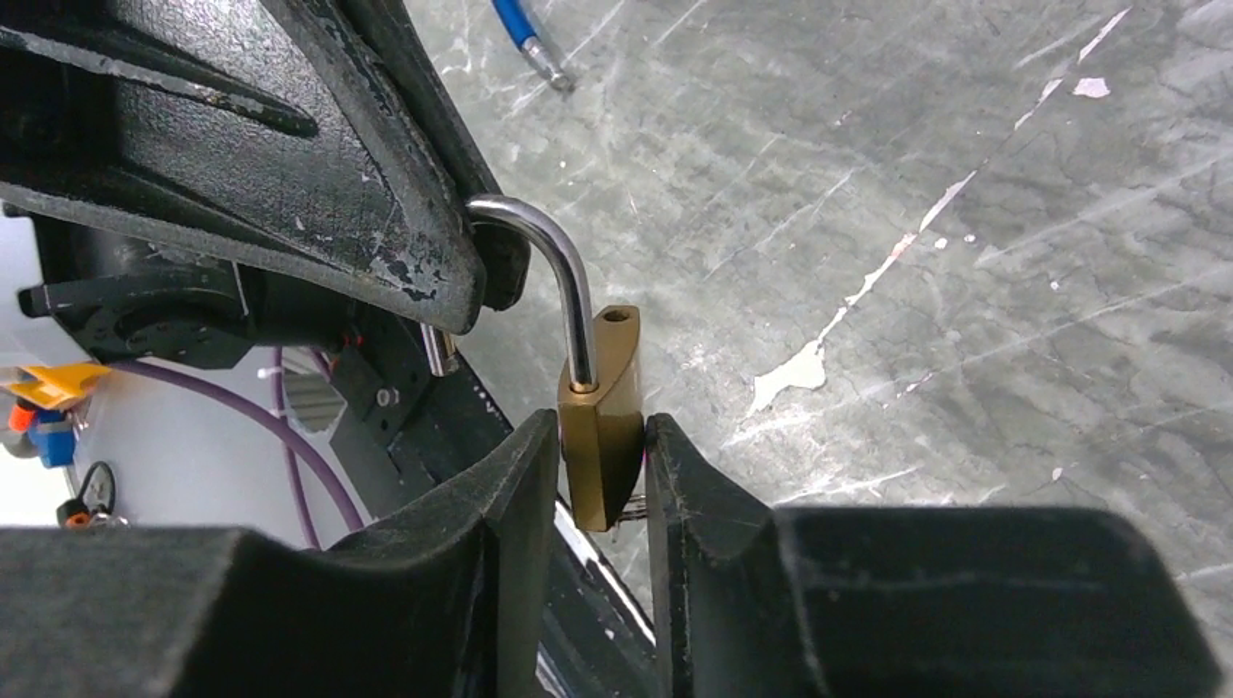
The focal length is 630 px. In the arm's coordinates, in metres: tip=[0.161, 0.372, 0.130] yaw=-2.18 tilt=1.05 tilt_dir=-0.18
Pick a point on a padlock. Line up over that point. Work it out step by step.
Padlock: at (601, 386)
Spot straight below the gripper: (791, 404)
Offset right in the picture ≈ 0.021 m (measured parallel to the ground, though from here the point appears left of the landing spot)
Offset up in the picture ≈ 0.010 m
Picture right, in the arm's axes = (cos(yaw), sin(yaw)) = (cos(-2.18), sin(-2.18)) = (-0.572, -0.820)
Picture up, in the arm's axes = (-sin(yaw), cos(yaw)) = (0.820, -0.572)
Move = offset right × picture right + offset up × picture up = 0.021 × (-0.572, -0.820) + 0.010 × (0.820, -0.572) = (-0.004, -0.023) m
New position = tip + move = (0.161, 0.372) + (-0.004, -0.023) = (0.157, 0.349) m
Length of the move = √((-0.004)² + (-0.023)²) = 0.023 m
Already lined up (within 0.02 m)? 0.023 ≥ 0.02, so no
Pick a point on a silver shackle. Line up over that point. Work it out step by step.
Silver shackle: at (506, 211)
Spot straight below the gripper: (791, 404)
Offset right in the picture ≈ 0.020 m (measured parallel to the ground, though from here the point appears left of the landing spot)
Offset up in the picture ≈ 0.037 m
Picture right, in the arm's axes = (cos(yaw), sin(yaw)) = (cos(-2.18), sin(-2.18)) = (-0.572, -0.820)
Picture up, in the arm's axes = (-sin(yaw), cos(yaw)) = (0.820, -0.572)
Move = offset right × picture right + offset up × picture up = 0.020 × (-0.572, -0.820) + 0.037 × (0.820, -0.572) = (0.019, -0.038) m
New position = tip + move = (0.161, 0.372) + (0.019, -0.038) = (0.180, 0.334) m
Length of the move = √(0.019² + (-0.038)²) = 0.042 m
Already lined up (within 0.02 m)? 0.042 ≥ 0.02, so no
